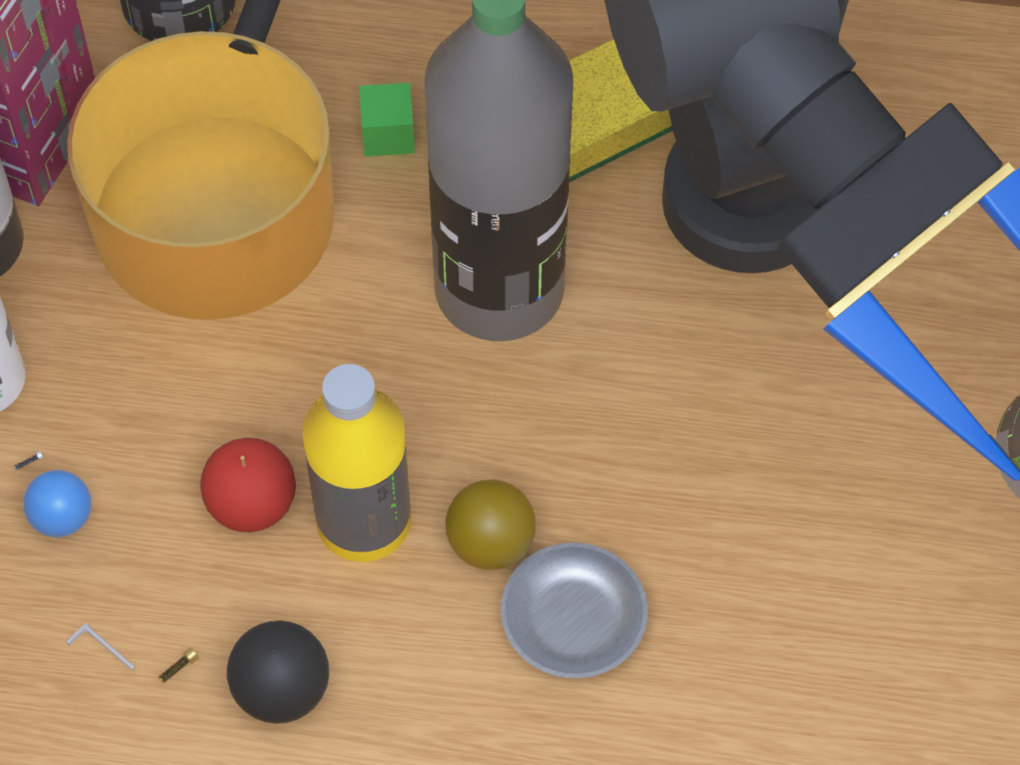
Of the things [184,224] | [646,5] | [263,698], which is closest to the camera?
[646,5]

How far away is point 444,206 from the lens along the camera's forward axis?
148.5cm

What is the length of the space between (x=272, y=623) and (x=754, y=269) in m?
0.416

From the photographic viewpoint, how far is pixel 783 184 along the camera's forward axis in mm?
1579

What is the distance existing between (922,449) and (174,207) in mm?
530

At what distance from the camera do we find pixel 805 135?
4.009 ft

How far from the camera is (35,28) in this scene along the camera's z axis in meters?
1.542

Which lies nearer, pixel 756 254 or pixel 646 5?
pixel 646 5

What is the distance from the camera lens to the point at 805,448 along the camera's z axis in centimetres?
156.2

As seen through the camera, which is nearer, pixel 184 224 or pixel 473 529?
pixel 473 529

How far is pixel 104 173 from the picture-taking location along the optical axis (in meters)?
1.650

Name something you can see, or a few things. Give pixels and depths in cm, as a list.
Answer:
- ball [490,524]: 147.5 cm

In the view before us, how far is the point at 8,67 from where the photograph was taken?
152.7cm

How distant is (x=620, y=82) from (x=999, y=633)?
18.01 inches

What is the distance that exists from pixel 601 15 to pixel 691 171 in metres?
0.203

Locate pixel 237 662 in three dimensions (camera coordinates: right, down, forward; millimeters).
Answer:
(-162, 167, 1433)

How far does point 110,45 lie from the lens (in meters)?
1.717

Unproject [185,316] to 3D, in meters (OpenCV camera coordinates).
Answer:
(-0.217, -0.044, 1.606)
